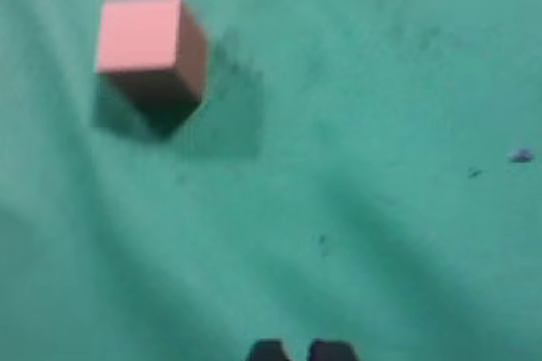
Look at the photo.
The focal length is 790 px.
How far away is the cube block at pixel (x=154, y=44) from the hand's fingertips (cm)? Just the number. 18.4
